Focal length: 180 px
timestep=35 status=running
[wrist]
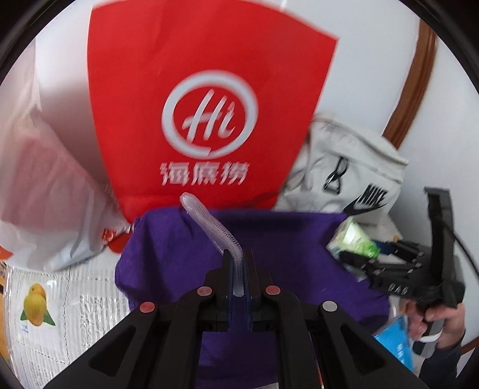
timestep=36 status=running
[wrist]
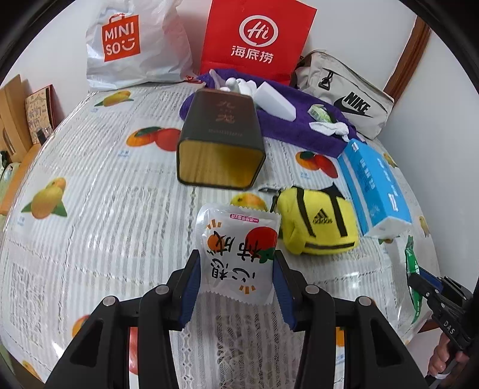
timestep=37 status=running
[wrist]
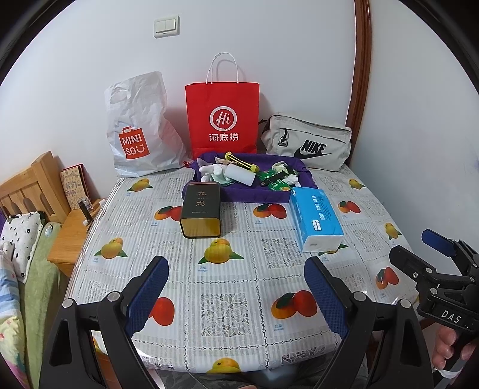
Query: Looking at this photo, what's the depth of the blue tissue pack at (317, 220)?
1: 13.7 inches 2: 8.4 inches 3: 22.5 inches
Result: 1
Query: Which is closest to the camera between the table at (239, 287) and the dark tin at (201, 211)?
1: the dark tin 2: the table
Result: 2
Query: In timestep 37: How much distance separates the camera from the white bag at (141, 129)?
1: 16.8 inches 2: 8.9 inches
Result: 1
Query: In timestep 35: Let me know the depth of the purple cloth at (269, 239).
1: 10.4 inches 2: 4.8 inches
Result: 1
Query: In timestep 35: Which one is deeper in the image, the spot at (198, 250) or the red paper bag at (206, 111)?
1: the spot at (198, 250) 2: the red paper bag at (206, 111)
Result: 1
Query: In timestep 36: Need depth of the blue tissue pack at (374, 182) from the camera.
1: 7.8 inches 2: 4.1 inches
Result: 1
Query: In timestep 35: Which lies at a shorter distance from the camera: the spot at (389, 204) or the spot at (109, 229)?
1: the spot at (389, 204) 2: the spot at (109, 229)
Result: 2
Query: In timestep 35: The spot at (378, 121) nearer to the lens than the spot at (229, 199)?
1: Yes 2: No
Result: 2
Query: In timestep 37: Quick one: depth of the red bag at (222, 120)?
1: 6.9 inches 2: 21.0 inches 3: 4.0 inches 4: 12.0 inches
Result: 2
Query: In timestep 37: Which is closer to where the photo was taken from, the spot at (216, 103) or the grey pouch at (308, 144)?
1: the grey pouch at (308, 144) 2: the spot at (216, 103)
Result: 2
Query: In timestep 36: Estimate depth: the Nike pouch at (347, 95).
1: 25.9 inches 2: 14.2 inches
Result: 2
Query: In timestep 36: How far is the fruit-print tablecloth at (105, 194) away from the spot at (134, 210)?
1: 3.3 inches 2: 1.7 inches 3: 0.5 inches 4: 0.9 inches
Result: 2
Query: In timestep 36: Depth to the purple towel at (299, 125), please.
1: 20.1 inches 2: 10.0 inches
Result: 2
